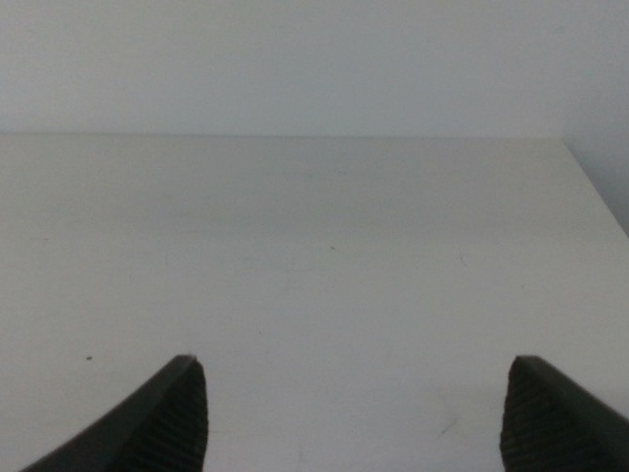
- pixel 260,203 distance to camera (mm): 516
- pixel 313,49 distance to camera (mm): 582
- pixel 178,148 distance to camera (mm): 625
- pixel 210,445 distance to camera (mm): 296
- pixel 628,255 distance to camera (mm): 434
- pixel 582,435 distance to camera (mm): 86
